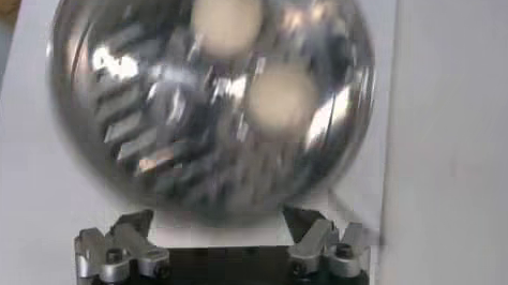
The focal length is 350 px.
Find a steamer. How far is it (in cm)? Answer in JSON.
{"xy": [133, 139], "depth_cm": 36.8}
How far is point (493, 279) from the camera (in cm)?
54.2
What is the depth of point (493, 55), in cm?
59.0
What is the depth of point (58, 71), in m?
0.31
